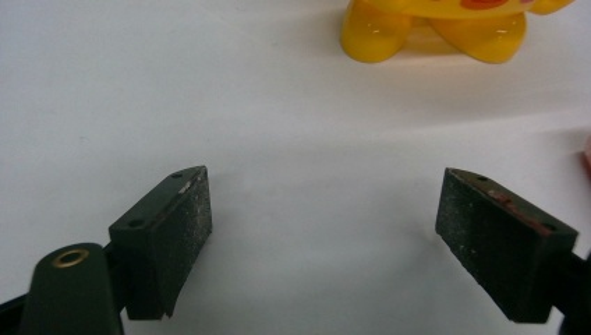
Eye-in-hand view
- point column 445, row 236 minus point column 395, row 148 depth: -2.7 centimetres.
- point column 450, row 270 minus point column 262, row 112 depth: -3.0 centimetres.
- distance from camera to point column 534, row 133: 12.8 centimetres.
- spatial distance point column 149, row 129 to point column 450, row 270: 12.3 centimetres.
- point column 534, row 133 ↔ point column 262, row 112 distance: 11.6 centimetres.
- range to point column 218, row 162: 11.6 centimetres.
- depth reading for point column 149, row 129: 12.3 centimetres.
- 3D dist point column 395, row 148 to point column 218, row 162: 7.0 centimetres.
